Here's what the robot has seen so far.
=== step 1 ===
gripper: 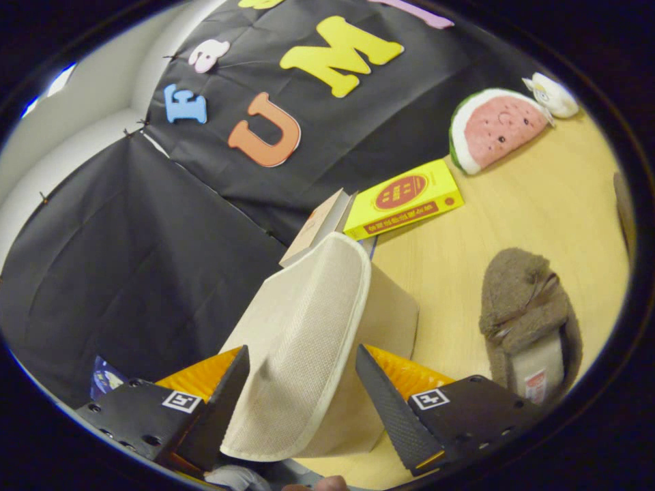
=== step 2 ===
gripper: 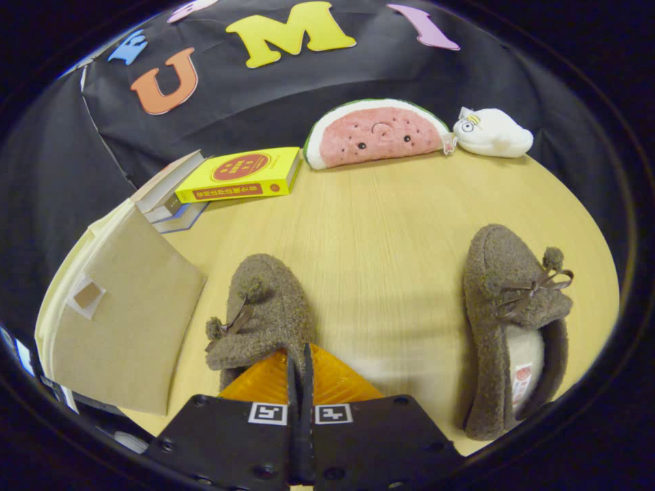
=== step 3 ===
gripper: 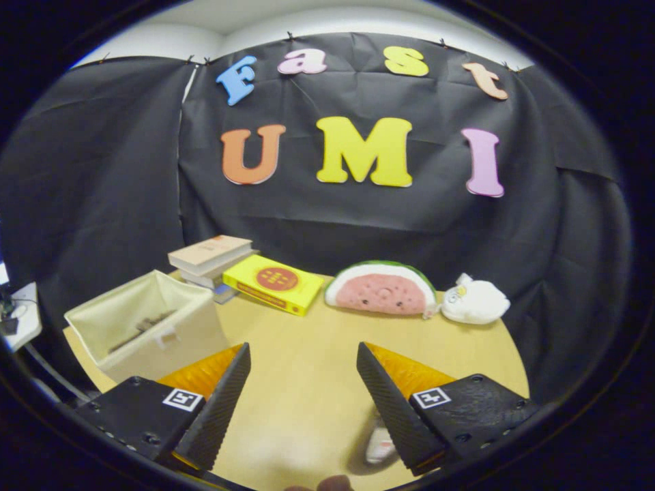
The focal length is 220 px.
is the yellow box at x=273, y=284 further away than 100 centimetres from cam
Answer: no
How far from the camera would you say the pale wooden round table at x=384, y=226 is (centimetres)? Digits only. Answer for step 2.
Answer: 27.4
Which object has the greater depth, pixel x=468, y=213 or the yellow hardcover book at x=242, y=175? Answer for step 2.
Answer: yellow hardcover book at x=242, y=175
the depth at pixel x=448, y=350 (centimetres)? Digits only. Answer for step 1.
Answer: 18.0
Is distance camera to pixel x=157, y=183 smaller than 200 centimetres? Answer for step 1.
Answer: yes
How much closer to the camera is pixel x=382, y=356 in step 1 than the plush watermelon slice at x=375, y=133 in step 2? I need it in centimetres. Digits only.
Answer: 22.8
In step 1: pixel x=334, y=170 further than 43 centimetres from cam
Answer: yes
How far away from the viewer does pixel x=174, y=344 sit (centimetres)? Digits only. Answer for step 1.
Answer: 68.7
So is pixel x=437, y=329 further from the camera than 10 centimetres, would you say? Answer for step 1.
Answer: yes
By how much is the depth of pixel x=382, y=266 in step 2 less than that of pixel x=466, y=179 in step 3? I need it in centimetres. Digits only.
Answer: 43.1
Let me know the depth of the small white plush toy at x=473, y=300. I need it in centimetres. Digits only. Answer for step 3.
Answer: 45.1
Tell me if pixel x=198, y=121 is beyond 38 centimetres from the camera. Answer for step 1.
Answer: yes
